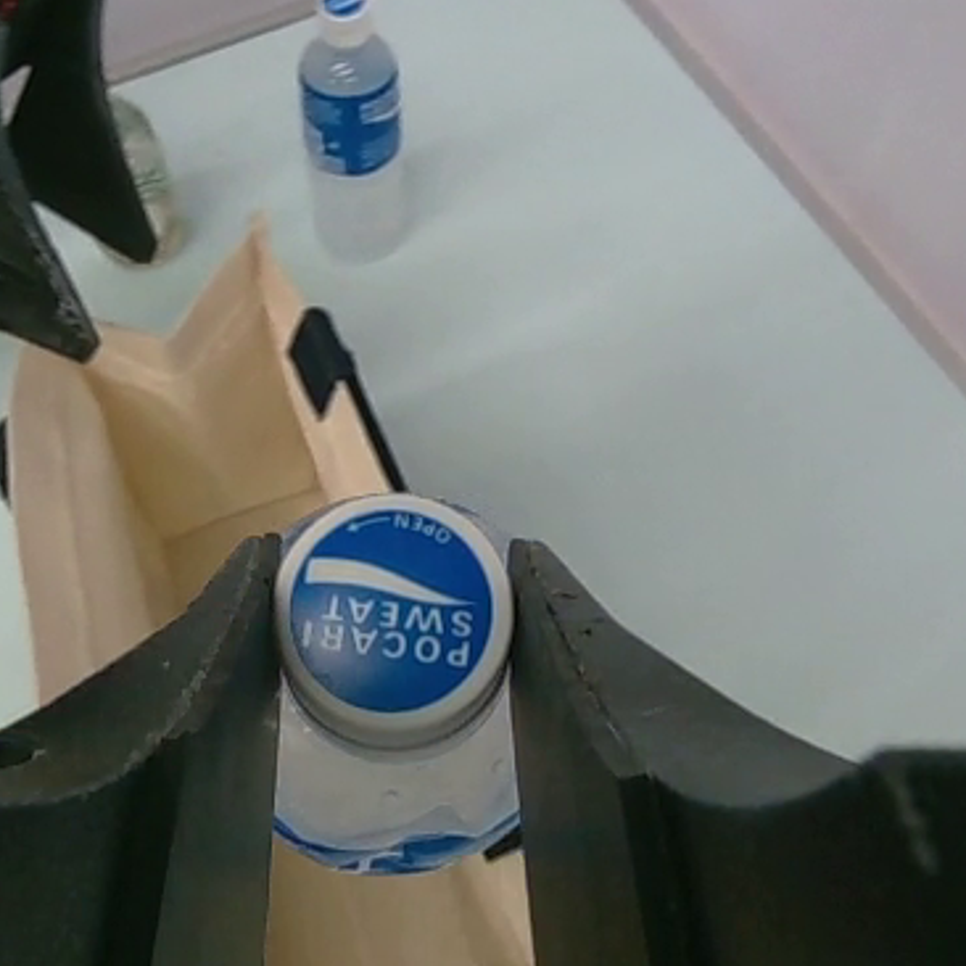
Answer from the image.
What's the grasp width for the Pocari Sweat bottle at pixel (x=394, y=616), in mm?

26mm

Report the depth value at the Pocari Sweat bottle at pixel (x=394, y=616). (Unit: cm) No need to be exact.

12cm

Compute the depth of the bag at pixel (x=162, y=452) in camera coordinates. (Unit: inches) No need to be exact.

21in

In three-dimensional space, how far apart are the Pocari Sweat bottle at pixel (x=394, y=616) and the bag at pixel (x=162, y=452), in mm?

425mm

